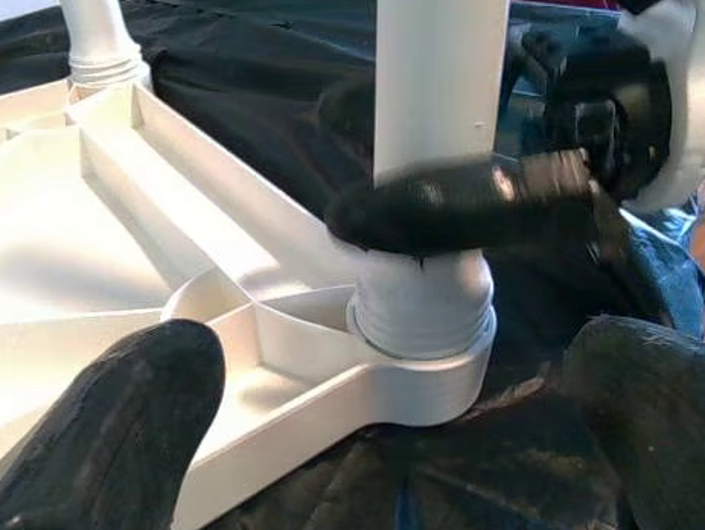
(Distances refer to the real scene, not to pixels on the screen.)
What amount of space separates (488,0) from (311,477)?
0.16 meters

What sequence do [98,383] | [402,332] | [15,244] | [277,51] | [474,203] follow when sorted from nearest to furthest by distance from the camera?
[98,383] → [474,203] → [402,332] → [15,244] → [277,51]

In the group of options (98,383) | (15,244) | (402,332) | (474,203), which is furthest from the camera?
(15,244)

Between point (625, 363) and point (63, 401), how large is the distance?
0.244ft

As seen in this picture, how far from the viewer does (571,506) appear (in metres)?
0.20

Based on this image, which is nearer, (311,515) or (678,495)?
(678,495)

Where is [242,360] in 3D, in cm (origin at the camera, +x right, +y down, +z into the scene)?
(-4.2, 3.7, 23.6)

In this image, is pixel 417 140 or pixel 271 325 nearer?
pixel 417 140

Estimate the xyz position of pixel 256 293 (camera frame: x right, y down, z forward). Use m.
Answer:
(-0.040, 0.012, 0.257)

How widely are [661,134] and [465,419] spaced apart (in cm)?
11.9

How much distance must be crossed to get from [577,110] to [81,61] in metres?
0.35

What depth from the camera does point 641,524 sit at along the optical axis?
81 millimetres

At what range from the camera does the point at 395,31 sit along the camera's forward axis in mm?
167

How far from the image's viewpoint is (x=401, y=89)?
0.17 m

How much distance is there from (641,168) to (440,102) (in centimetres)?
7.3

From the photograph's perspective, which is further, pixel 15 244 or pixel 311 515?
pixel 15 244

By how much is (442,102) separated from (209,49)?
1.219ft

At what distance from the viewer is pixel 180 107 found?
43.0 cm

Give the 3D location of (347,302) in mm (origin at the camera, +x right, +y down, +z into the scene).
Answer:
(-2, 15, 236)

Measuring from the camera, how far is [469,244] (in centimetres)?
17.8

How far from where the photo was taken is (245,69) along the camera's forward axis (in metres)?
0.46

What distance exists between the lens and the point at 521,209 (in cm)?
17.4

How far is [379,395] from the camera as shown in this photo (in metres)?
0.23
